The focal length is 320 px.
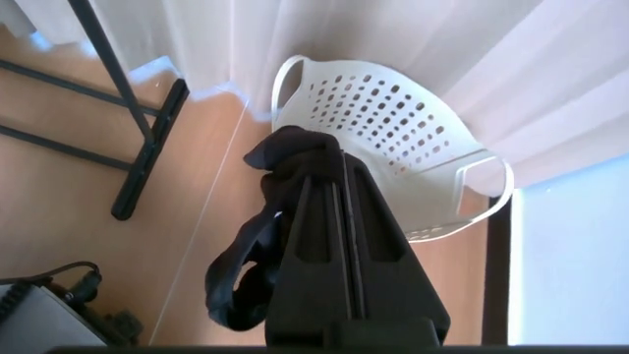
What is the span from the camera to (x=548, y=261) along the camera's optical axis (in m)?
0.794

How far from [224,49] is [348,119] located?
0.367 meters

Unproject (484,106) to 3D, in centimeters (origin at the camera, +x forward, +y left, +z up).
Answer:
(69.4, -36.8, 15.3)

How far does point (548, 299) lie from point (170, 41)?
1.093 metres

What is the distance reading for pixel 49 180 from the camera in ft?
2.518

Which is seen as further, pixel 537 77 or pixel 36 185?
pixel 36 185

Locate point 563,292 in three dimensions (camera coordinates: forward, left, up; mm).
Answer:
(733, -574, -265)

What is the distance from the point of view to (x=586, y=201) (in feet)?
2.457

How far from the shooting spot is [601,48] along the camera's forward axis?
1.643 feet

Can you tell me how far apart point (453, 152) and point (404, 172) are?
171mm

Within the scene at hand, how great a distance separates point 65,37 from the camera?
836mm

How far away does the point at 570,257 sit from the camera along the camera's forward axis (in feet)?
2.442

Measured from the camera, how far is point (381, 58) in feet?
2.241

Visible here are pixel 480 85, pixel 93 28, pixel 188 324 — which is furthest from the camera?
pixel 188 324

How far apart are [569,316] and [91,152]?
1188 millimetres

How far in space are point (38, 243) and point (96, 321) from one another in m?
0.344

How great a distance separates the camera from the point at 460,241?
3.203ft

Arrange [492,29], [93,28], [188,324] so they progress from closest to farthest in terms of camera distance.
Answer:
[93,28]
[492,29]
[188,324]

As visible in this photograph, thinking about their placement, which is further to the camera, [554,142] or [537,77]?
[554,142]

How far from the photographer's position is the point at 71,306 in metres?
0.510

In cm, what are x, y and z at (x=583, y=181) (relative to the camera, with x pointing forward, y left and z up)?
(77.1, -65.1, -1.0)

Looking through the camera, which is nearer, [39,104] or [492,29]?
[492,29]

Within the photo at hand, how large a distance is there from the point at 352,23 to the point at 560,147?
1.841 ft
